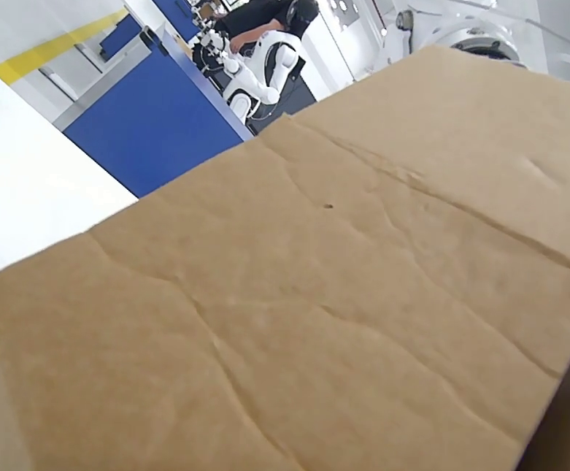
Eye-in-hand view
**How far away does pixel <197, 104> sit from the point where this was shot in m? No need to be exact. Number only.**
1.0

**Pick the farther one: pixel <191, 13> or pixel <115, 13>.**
pixel <115, 13>

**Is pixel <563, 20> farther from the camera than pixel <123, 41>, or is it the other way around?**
pixel <563, 20>

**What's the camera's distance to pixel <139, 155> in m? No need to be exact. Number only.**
1.1

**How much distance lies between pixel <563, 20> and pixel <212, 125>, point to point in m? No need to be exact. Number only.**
7.8

